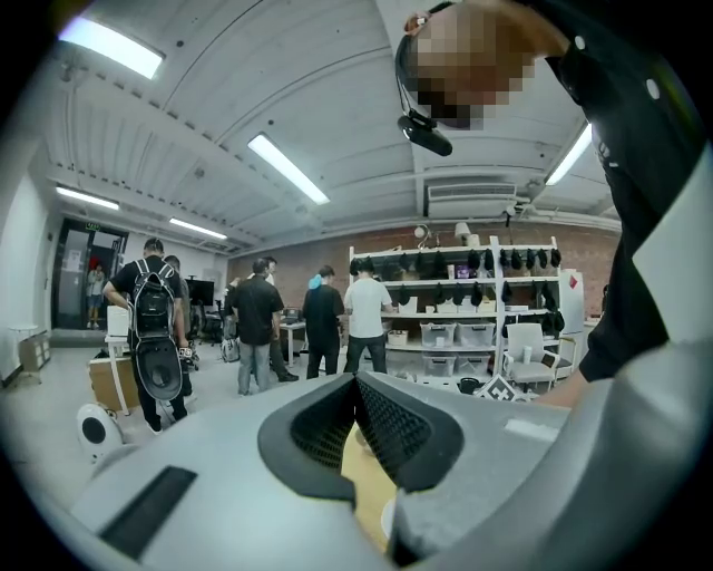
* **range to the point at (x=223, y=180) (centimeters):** 188
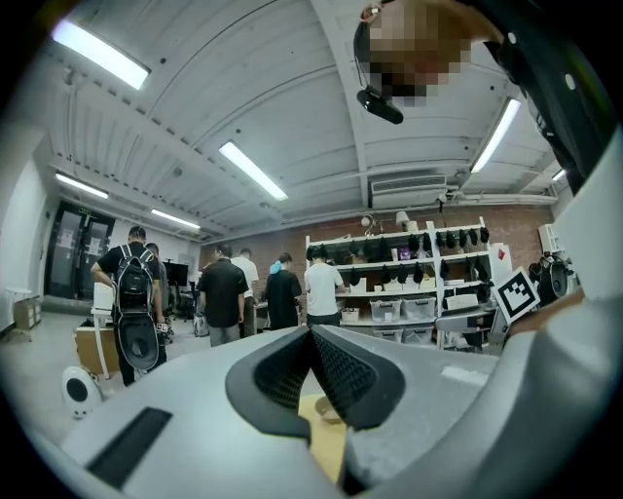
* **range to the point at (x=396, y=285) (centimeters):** 193
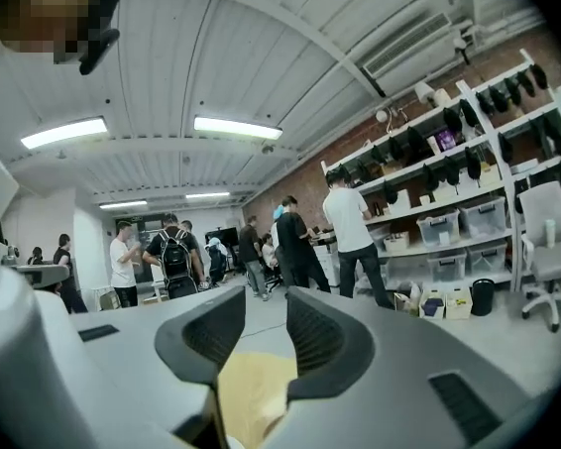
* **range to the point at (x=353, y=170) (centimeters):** 216
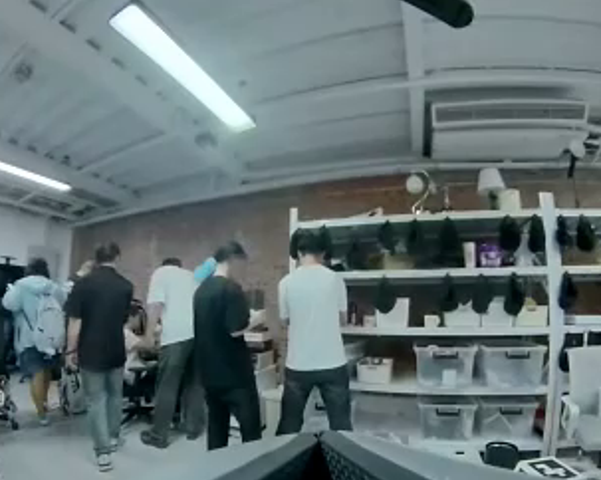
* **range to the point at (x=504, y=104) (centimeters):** 198
